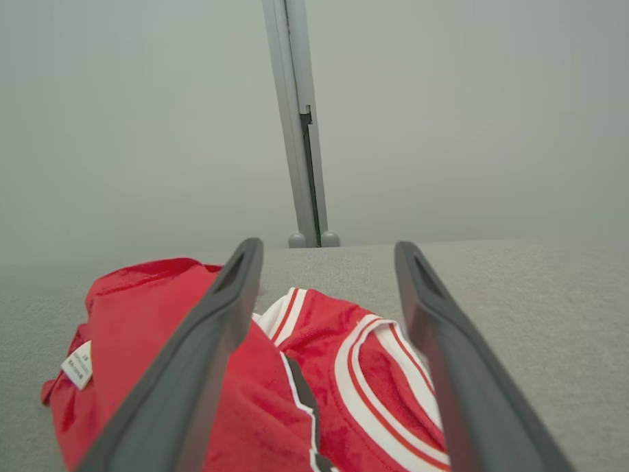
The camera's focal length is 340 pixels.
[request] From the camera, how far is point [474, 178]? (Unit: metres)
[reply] roughly 0.611 m
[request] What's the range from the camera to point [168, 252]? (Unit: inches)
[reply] roughly 30.7 in
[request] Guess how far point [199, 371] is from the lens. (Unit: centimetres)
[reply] roughly 6.6 cm
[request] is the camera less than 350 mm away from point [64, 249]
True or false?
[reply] false
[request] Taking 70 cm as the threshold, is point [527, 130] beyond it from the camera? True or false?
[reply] false
